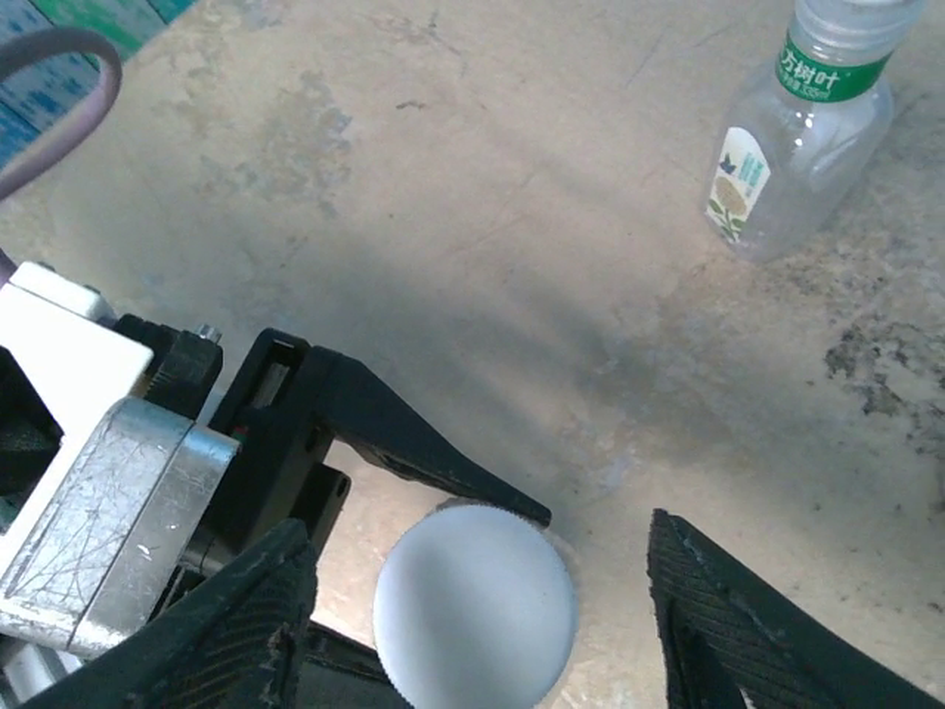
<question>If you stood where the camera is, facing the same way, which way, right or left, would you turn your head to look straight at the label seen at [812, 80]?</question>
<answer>right</answer>
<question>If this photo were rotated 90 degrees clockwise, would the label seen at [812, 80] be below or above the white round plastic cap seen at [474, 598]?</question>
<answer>below</answer>
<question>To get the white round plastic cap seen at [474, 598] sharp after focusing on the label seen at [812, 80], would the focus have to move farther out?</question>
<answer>no</answer>
